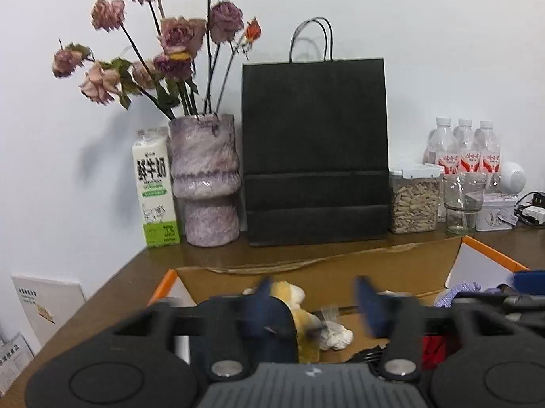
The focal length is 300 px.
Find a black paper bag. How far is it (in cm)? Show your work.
Position in the image: (314, 150)
Opposite edges: (311, 61), (320, 243)
Span in the image = √((320 − 311)² + (243 − 61)²) = 182 px
Actual span ≈ 32.5 cm
Depth = focal length × actual span / span in the image = 300 × 32.5 / 182 = 53.6 cm
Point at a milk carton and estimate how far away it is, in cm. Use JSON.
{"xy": [157, 190], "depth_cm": 51.1}
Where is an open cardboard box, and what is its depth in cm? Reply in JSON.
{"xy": [317, 272], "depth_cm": 29.7}
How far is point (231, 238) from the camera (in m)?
0.545
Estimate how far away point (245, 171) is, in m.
0.501
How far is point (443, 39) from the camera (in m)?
0.557
